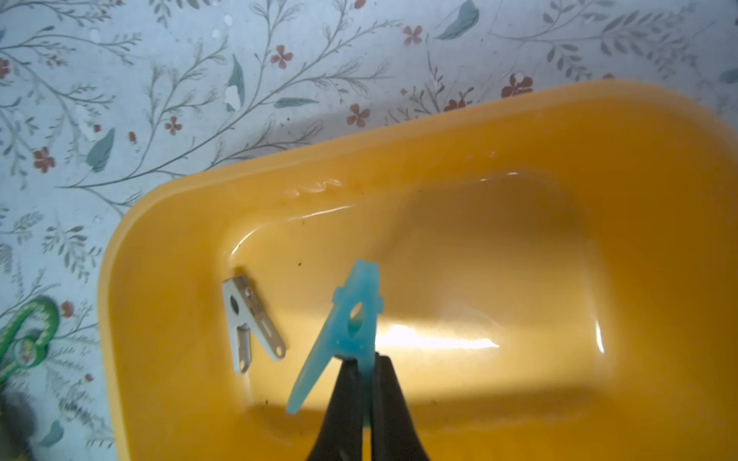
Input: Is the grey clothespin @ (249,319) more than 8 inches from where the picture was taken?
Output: No
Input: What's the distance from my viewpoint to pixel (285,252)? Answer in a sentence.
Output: Seen from the camera, pixel (285,252) lies at a depth of 16.4 centimeters.
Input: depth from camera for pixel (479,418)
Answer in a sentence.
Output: Relative to the camera, pixel (479,418) sits at a depth of 15.1 centimeters.
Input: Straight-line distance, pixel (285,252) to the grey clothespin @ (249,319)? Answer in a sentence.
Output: The vector from pixel (285,252) to the grey clothespin @ (249,319) has a length of 4.2 centimeters.
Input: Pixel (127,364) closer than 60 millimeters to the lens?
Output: No
